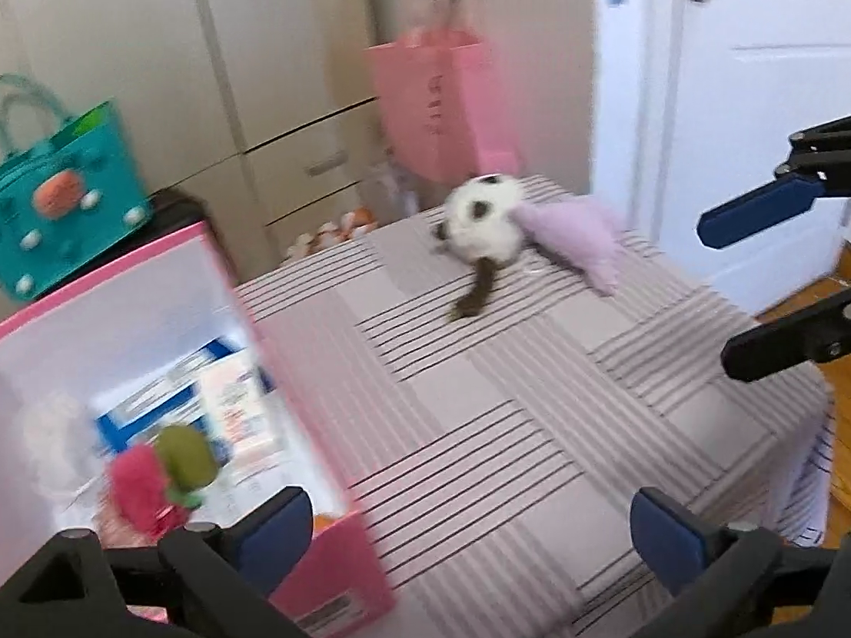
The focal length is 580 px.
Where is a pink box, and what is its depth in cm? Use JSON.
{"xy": [118, 325], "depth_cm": 38.5}
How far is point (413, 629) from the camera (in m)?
0.28
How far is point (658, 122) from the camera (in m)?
0.77
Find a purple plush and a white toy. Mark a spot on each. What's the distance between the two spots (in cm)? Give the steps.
Purple plush: at (580, 227), depth: about 46.1 cm
White toy: at (477, 227), depth: about 46.4 cm
Offset across the image: about 8.5 cm
Depth offset = 46.4 - 46.1 = 0.3 cm
Distance = sqrt(offset across the image^2 + depth offset^2) = sqrt(8.5^2 + 0.3^2) = 8.5 cm
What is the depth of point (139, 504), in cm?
29.2
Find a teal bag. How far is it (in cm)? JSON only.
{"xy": [63, 200], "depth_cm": 68.6}
